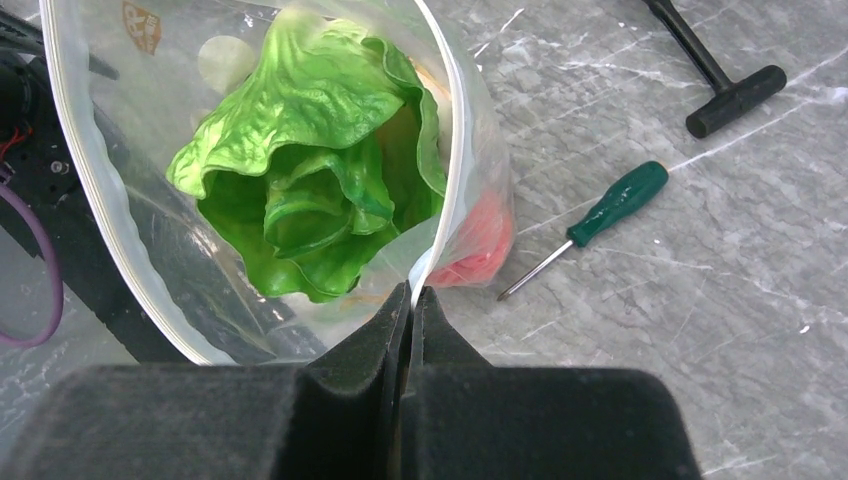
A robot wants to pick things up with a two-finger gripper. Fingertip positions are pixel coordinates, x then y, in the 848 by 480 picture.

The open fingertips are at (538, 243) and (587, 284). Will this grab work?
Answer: No

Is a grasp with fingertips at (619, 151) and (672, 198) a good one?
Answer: Yes

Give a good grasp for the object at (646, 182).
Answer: [[592, 182], [632, 228]]

